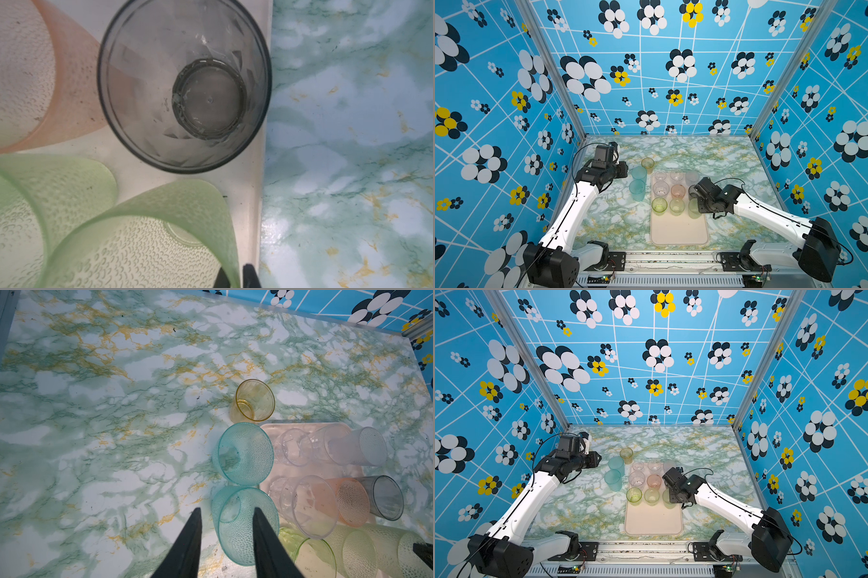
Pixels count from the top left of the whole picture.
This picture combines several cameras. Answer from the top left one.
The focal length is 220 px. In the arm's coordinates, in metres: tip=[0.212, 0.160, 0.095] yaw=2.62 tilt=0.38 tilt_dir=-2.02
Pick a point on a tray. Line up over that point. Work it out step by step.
Tray: at (250, 183)
Where the gripper would land: (232, 276)
Gap right in the image ≈ 0.012 m
Gap up in the image ≈ 0.021 m
Image right, in the arm's axes = (cos(yaw), sin(yaw)) = (cos(2.62), sin(2.62)) = (-0.867, 0.498)
Image up, in the arm's axes = (-sin(yaw), cos(yaw)) = (-0.498, -0.867)
Move = gap right · image right + gap up · image up = 0.012 · (-0.867, 0.498) + 0.021 · (-0.498, -0.867) = (-0.021, -0.012) m
New position = tip + move = (0.212, 0.160) + (-0.021, -0.012) = (0.191, 0.148) m
Length of the move = √((-0.021)² + (-0.012)²) = 0.024 m
Lined up before the move (within 0.02 m)? 0.024 ≥ 0.02, so no
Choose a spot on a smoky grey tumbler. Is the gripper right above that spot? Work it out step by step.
Smoky grey tumbler: at (186, 75)
Where the gripper would land: (232, 276)
Gap right in the image ≈ -0.036 m
Gap up in the image ≈ 0.098 m
Image right, in the arm's axes = (cos(yaw), sin(yaw)) = (cos(2.62), sin(2.62)) = (-0.867, 0.498)
Image up, in the arm's axes = (-sin(yaw), cos(yaw)) = (-0.498, -0.867)
Move = gap right · image right + gap up · image up = -0.036 · (-0.867, 0.498) + 0.098 · (-0.498, -0.867) = (-0.018, -0.103) m
New position = tip + move = (0.212, 0.160) + (-0.018, -0.103) = (0.194, 0.057) m
Length of the move = √((-0.018)² + (-0.103)²) = 0.105 m
Lined up (within 0.02 m)? 0.105 ≥ 0.02, so no
